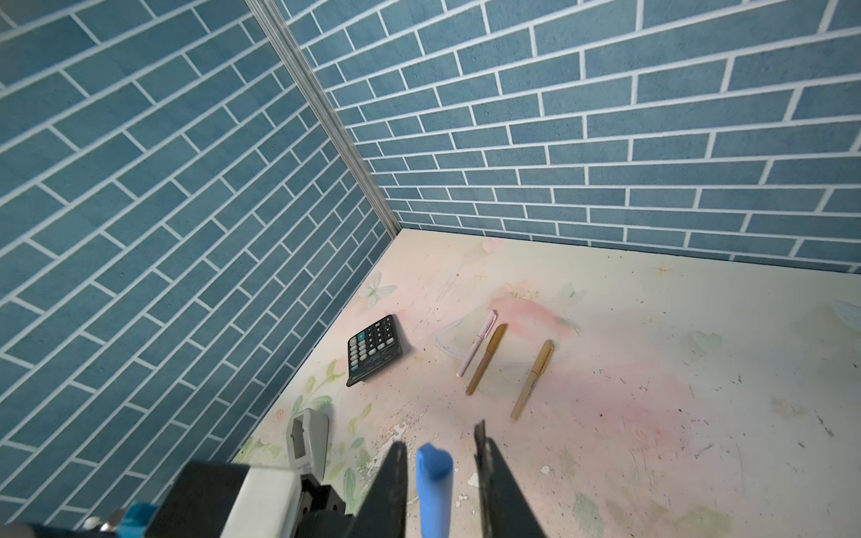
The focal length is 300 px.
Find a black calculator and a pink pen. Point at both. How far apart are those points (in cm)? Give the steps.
Black calculator: at (375, 346), depth: about 64.3 cm
Pink pen: at (491, 314), depth: about 60.0 cm
Difference in the image plane: about 24.9 cm
Depth difference = 64.3 - 60.0 = 4.3 cm
Total distance = sqrt(difference in the image plane^2 + depth difference^2) = sqrt(24.9^2 + 4.3^2) = 25.3 cm
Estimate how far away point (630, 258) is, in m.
0.566
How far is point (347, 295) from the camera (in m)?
0.874
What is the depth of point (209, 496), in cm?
11.5
